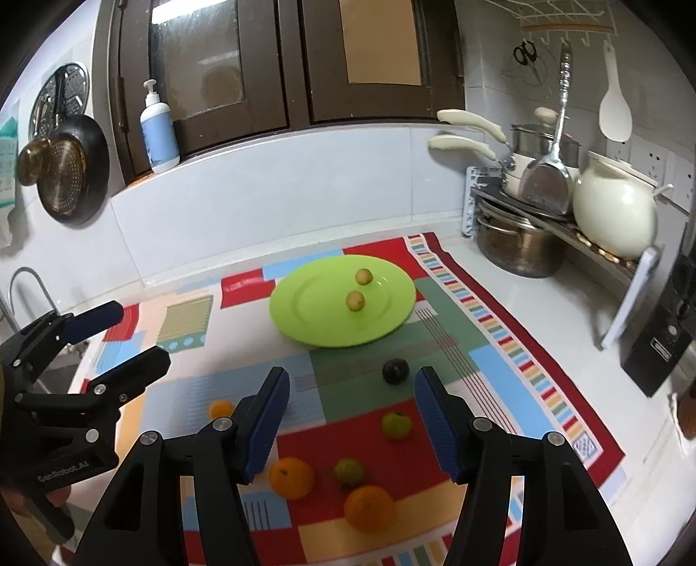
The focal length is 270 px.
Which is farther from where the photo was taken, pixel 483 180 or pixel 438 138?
pixel 483 180

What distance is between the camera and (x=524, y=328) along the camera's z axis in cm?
32.9

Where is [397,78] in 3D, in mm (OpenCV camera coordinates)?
(95, -460, 411)

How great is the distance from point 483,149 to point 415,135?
0.129 m

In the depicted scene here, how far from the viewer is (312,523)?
16.9cm

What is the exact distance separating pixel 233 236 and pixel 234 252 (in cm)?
3.2

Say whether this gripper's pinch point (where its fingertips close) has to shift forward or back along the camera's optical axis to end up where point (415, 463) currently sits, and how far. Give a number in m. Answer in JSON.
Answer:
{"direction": "forward", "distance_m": 0.080}

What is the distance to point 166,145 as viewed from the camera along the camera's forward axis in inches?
12.78

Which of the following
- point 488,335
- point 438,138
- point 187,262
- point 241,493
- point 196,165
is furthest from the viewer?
point 187,262

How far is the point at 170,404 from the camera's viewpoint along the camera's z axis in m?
0.270

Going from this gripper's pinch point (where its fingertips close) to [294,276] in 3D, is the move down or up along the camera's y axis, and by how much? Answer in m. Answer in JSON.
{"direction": "up", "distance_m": 0.076}

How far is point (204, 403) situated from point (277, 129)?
47.2 centimetres

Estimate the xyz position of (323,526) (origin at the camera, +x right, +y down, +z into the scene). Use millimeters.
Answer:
(-24, 194, 167)

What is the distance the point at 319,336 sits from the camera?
0.334 m

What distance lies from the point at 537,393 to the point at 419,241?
36.5cm

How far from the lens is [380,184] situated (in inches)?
18.61

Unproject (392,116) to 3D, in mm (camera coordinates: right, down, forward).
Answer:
(83, -373, 451)

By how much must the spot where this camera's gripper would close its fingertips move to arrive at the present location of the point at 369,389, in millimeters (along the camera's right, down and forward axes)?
(18, 62, 155)

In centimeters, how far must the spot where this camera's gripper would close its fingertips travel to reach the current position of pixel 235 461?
7.7

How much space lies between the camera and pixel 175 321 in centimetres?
40.4

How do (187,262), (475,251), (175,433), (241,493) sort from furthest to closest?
(475,251), (187,262), (175,433), (241,493)

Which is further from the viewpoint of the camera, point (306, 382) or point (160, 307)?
point (160, 307)

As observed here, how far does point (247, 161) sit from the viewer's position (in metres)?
0.383

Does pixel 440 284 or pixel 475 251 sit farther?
pixel 475 251

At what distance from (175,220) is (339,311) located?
34.4 centimetres

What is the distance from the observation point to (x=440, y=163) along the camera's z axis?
47.1 centimetres

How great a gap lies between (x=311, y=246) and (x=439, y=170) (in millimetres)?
301
